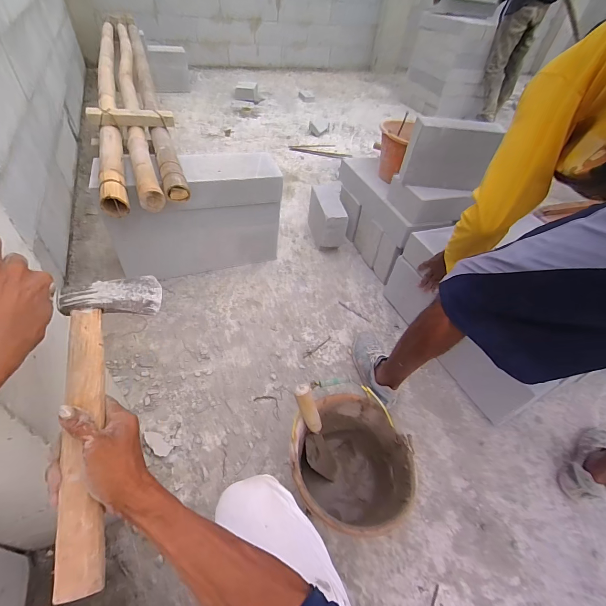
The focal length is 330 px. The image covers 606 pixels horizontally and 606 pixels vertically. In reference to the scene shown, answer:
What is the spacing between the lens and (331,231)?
1451 millimetres

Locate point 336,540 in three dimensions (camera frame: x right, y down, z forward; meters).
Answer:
(0.078, 0.549, 0.752)

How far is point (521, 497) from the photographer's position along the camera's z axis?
868 mm

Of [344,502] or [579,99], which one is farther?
[344,502]

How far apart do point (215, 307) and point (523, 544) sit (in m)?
1.12

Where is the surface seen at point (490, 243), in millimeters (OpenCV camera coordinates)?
(406, -130, 705)

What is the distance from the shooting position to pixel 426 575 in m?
0.73

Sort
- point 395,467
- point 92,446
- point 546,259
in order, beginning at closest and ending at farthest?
point 92,446 → point 546,259 → point 395,467

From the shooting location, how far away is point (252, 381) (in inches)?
40.24

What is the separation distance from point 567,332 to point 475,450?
54.2 cm

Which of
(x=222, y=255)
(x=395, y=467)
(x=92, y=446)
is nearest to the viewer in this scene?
(x=92, y=446)

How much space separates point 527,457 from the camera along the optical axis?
94.5 cm

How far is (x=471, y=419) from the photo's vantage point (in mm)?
1000

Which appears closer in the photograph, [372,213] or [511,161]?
[511,161]

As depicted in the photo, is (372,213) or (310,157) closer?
(372,213)

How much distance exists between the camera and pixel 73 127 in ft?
6.87

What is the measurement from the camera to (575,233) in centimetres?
42.4

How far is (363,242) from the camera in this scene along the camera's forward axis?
4.978 feet

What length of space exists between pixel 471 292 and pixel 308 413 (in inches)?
16.36

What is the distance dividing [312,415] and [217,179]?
0.83m

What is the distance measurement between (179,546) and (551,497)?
1.00 metres

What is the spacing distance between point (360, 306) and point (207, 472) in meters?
0.80

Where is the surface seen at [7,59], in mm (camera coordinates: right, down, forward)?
(-1102, -906, 1212)
